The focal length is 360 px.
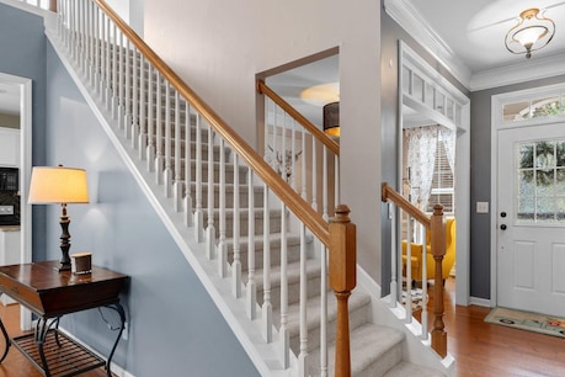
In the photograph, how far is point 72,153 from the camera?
329 cm

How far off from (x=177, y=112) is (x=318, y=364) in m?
1.67

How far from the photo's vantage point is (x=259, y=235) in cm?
266

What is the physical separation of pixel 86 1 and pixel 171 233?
2372mm

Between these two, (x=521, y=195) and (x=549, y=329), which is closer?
(x=549, y=329)

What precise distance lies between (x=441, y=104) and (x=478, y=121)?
802 millimetres

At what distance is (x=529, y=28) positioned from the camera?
2.57 m

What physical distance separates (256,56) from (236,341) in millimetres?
2436

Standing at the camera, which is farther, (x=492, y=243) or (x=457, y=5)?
(x=492, y=243)

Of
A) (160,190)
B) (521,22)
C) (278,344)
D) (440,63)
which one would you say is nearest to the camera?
(278,344)

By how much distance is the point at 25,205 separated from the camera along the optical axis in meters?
3.63

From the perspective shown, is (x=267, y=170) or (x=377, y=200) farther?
(x=377, y=200)

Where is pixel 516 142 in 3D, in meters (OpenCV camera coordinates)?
(2.58, -0.51, 3.66)

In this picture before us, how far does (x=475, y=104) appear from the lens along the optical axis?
3.95 m

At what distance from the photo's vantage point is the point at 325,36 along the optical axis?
8.90ft

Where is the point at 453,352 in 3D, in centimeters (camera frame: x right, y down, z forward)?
(139, 134, 270)

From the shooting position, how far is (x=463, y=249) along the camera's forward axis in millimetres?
3901

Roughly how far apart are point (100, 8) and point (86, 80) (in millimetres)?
565

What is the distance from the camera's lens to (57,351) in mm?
2900

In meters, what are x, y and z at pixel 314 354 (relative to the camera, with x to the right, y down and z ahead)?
(0.18, 0.89, 1.86)

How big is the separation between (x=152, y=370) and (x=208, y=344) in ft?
2.18

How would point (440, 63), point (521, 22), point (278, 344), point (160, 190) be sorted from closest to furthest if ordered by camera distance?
point (278, 344) < point (160, 190) < point (521, 22) < point (440, 63)

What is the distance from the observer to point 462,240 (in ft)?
12.8
